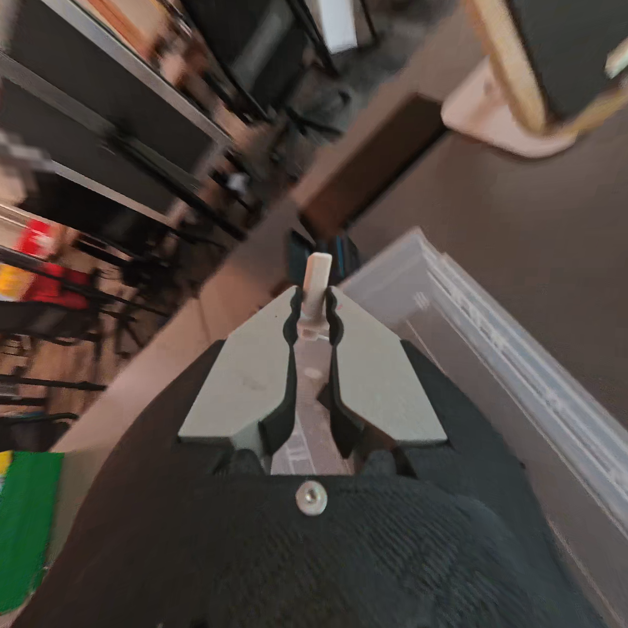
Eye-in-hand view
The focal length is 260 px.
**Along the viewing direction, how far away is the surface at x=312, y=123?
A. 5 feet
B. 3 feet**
A

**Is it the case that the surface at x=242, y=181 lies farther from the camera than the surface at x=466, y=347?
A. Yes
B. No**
A

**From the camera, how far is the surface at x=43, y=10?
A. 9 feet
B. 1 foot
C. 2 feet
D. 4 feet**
B

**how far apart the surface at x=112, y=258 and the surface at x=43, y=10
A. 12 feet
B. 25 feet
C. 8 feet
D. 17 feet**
C

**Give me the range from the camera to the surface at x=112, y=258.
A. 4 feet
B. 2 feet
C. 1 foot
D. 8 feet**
D

